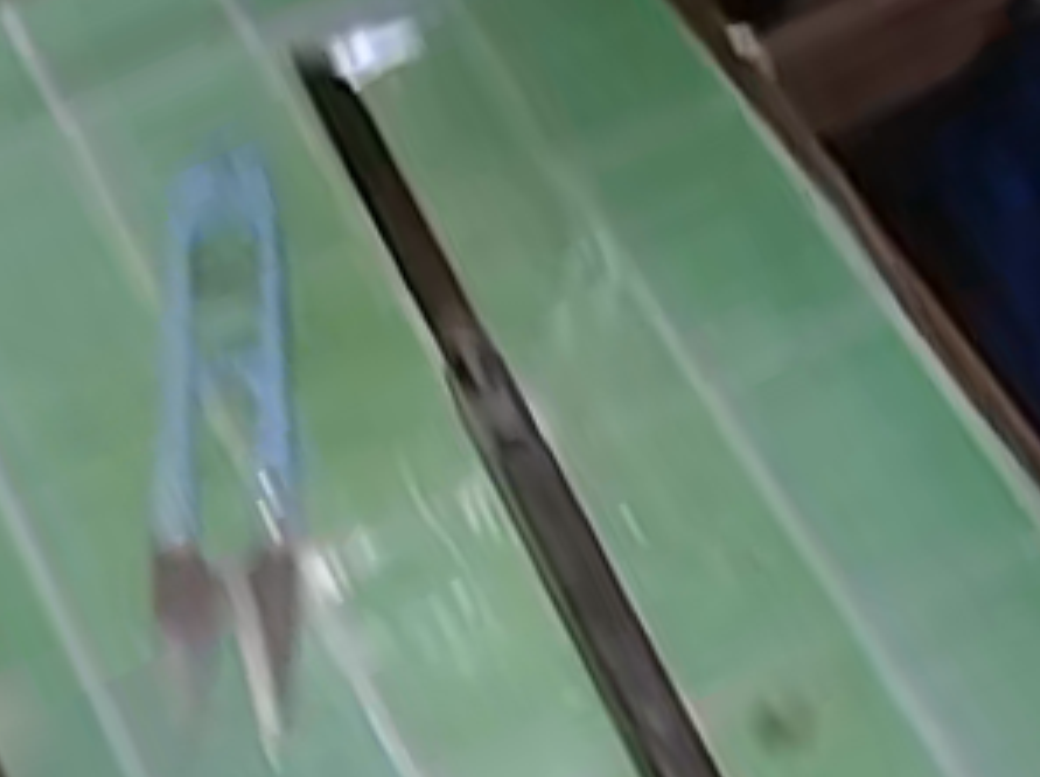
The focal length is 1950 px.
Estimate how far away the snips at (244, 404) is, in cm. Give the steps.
Opposite edges: (260, 158), (260, 734)
Physical size: about 9.6 cm
Size in the image = 734 - 158 = 576 px
Depth = focal length * physical size / size in the image = 1950 * 9.6 / 576 = 32.5 cm
